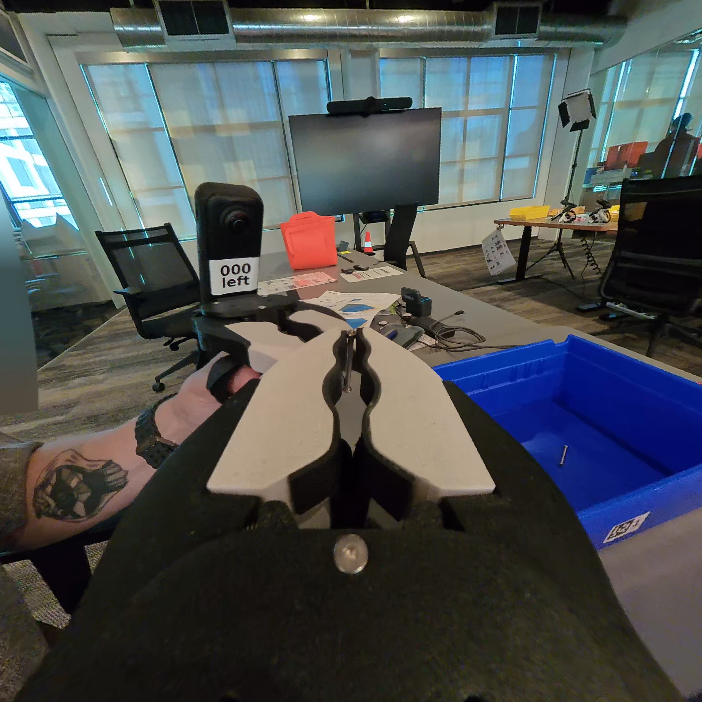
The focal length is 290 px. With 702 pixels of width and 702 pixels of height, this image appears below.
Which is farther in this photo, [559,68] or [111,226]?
[559,68]

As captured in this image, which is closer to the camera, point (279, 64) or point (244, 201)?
point (244, 201)

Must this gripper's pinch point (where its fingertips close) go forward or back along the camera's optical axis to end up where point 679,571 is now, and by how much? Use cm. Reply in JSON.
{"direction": "forward", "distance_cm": 10.4}

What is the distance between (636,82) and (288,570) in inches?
293.13

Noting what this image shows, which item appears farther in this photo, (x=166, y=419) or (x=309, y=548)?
(x=166, y=419)

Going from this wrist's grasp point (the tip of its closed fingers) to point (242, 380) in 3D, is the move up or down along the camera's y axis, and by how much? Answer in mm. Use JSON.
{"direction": "down", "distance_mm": 26}

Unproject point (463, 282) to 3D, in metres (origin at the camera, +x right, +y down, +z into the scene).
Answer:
(1.399, -0.846, 3.654)

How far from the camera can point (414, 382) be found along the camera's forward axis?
94 millimetres

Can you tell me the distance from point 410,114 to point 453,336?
138.57 inches

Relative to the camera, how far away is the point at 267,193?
4.444 m

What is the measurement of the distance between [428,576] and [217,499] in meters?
0.043

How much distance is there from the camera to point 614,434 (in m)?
0.382

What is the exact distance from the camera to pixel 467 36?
361.1cm

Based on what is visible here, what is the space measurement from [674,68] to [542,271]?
390.4 centimetres

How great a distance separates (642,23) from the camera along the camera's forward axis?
3837mm

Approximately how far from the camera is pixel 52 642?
289mm

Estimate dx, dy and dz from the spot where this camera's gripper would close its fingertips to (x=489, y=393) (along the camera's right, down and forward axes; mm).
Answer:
(195, 69, 272)

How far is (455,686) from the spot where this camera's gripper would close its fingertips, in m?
0.119

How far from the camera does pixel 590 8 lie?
13.436ft

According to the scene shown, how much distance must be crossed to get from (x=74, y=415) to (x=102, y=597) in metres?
2.537

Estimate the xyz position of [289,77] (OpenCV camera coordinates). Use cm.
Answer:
(-84.2, -371.8, 400.1)

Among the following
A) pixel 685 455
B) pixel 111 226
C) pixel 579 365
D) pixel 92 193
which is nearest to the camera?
pixel 685 455

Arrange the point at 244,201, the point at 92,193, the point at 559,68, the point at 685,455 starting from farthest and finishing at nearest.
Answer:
the point at 559,68 > the point at 92,193 > the point at 685,455 > the point at 244,201

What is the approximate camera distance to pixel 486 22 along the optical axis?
3.546 meters

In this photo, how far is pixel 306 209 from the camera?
3346mm

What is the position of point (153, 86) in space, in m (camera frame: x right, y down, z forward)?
(-2.482, -3.324, 3.706)

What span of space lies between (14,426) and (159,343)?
3.931ft
